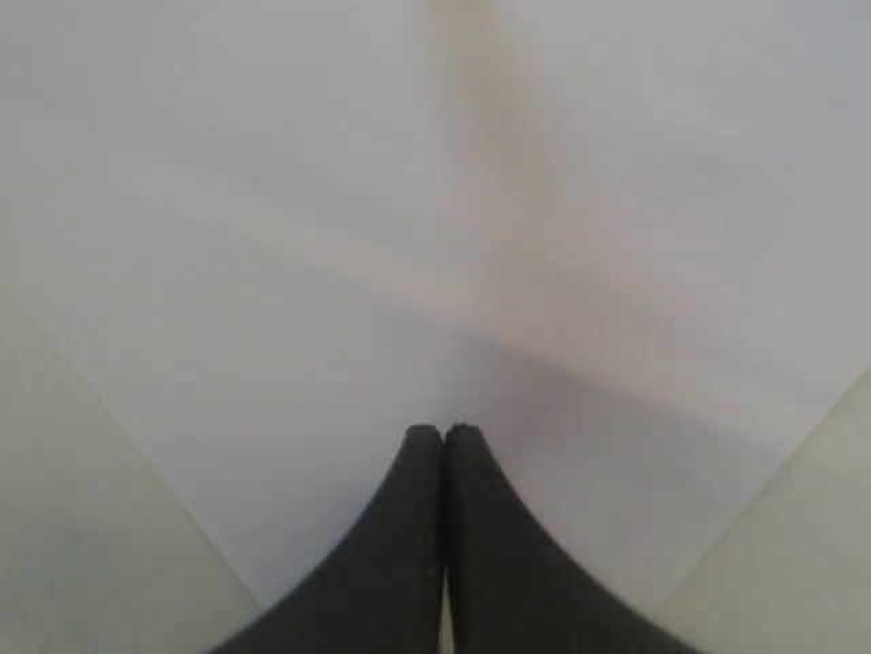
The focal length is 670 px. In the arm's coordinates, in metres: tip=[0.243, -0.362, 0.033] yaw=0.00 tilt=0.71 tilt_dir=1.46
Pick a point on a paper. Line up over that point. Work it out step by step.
Paper: pixel (342, 273)
Going straight down, the gripper lands at: (435, 480)
Error right in the image: about -0.020 m
Error up in the image: about 0.042 m
Image right, in the arm's axes = (cos(yaw), sin(yaw)) = (cos(0.00), sin(0.00)) = (1.000, 0.000)
Image up, in the arm's axes = (-sin(yaw), cos(yaw)) = (0.000, 1.000)
Move = error right * image right + error up * image up = -0.020 * (1.000, 0.000) + 0.042 * (0.000, 1.000) = (-0.020, 0.042) m
New position = tip + move = (0.243, -0.362) + (-0.020, 0.042) = (0.223, -0.320) m
Distance to move = sqrt((-0.020)^2 + 0.042^2) = 0.047 m
Lined up before the move (within 0.02 m)? 0.047 >= 0.02, so no
